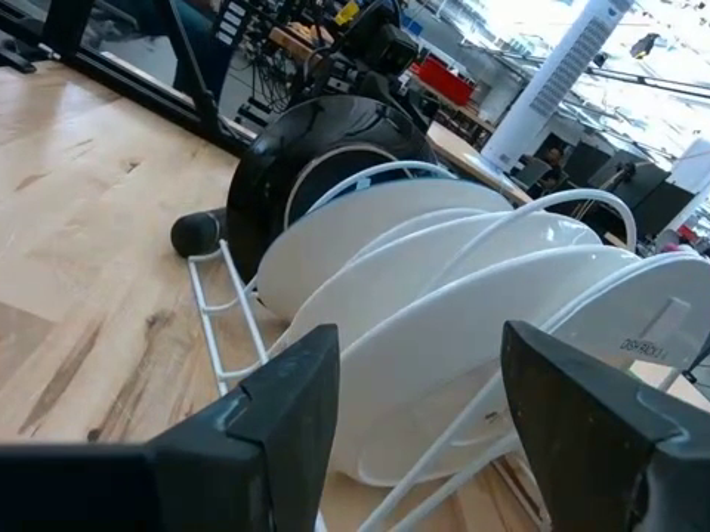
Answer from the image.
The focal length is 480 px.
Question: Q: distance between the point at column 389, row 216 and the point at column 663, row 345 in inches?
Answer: 6.5 in

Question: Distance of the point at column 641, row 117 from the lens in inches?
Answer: 201.8 in

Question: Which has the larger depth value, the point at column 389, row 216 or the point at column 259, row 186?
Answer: The point at column 259, row 186

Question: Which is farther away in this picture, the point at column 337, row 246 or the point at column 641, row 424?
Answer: The point at column 337, row 246

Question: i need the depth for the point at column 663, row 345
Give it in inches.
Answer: 9.6 in

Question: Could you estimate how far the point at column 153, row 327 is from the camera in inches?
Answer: 13.7 in

